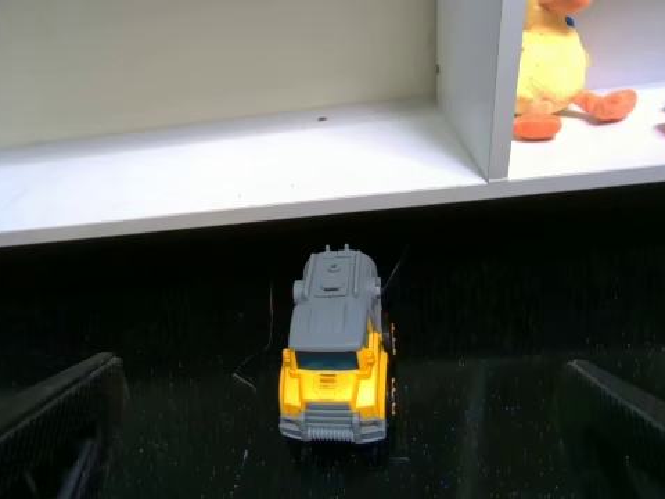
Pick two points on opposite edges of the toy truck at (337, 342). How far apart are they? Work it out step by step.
Physical size ≈ 10.6 cm
Edge pixels: (337, 251), (337, 441)
Size in the image = 441 − 251 = 190 px
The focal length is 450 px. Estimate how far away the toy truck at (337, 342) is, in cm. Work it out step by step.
Depth = focal length × physical size / size in the image = 450 × 10.6 / 190 = 25.1 cm
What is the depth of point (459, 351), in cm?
30.1
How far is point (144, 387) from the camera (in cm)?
31.1
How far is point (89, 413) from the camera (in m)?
0.090
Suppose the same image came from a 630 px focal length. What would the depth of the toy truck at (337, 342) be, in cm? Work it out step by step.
Depth = focal length × physical size / size in the image = 630 × 10.6 / 190 = 35.1 cm
